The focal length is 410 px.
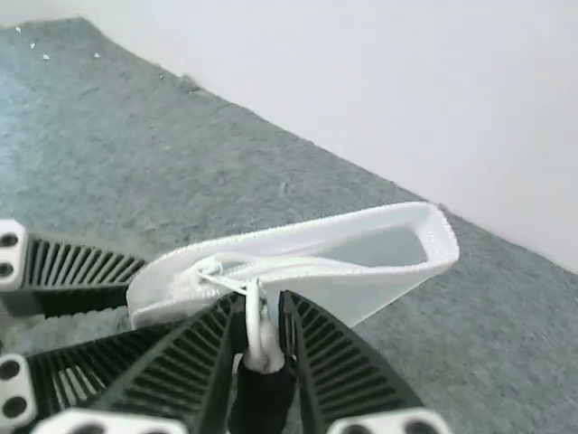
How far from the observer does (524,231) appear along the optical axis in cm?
46.6

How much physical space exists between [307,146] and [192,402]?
47.4cm

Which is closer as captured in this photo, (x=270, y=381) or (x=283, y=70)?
(x=270, y=381)

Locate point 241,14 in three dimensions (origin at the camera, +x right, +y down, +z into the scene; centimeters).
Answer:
(-7.2, -26.3, 52.7)

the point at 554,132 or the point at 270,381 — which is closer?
the point at 270,381

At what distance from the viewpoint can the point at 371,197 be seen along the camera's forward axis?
48.4 centimetres

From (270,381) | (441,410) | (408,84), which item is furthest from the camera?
(408,84)

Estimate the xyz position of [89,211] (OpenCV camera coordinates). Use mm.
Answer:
(-207, -7, 408)

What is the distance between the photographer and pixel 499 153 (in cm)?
43.6

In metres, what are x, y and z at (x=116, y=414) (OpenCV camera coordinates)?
(-0.034, 0.037, 0.077)

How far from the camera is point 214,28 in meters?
0.566

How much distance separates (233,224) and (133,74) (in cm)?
31.7

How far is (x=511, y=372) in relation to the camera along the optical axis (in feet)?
1.137

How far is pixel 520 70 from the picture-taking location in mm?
385

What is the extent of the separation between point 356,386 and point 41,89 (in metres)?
0.605

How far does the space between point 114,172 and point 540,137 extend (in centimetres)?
44.7

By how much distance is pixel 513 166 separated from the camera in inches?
17.19

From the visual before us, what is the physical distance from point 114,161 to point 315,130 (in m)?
0.259

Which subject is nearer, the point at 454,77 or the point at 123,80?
the point at 454,77

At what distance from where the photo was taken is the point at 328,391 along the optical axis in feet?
0.289

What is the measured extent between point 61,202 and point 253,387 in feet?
1.218

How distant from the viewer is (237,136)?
20.68 inches

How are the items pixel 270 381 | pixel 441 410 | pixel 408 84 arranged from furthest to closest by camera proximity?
pixel 408 84 → pixel 441 410 → pixel 270 381
